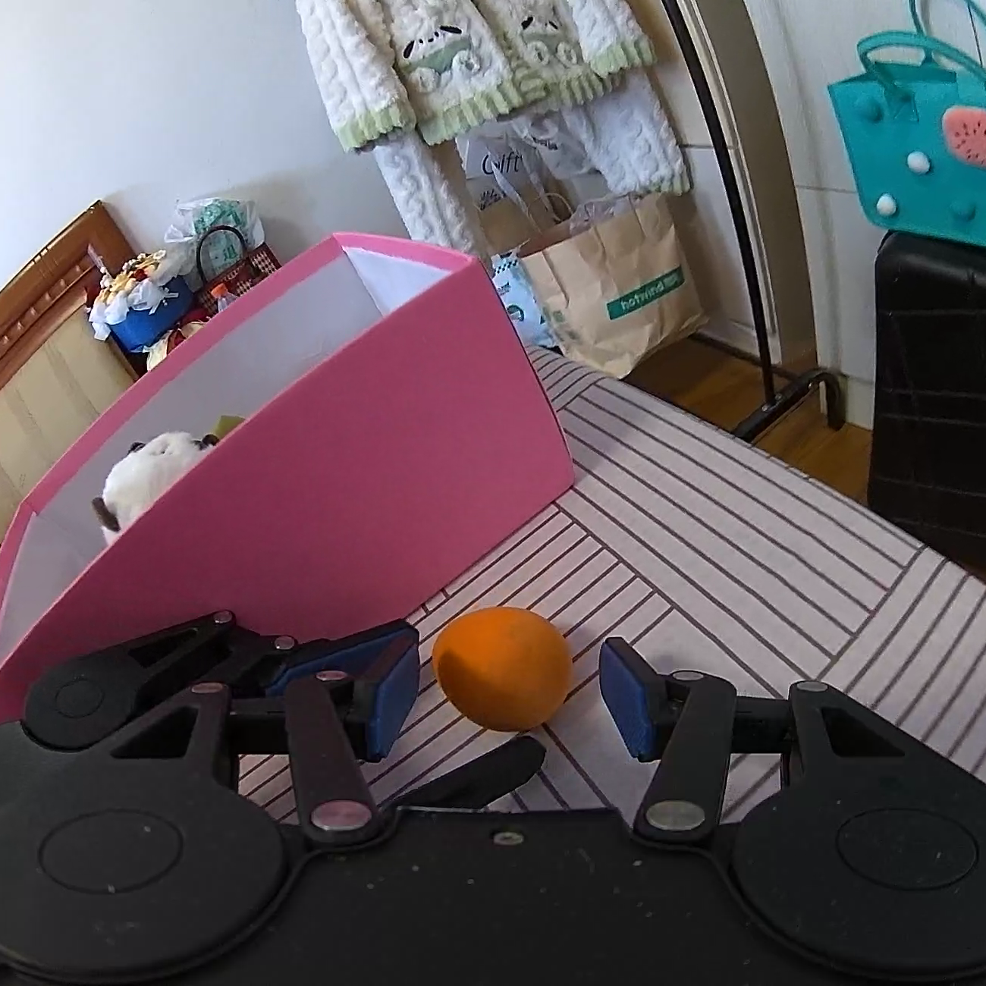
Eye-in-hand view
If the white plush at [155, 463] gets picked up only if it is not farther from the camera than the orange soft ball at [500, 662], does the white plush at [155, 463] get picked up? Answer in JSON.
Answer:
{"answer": "no"}
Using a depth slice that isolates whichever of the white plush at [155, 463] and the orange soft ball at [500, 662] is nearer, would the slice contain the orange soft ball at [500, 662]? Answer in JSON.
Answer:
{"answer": "yes"}
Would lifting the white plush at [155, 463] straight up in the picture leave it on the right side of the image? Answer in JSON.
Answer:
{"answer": "no"}
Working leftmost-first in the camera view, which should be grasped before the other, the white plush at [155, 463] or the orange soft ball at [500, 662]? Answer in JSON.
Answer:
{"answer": "the white plush"}
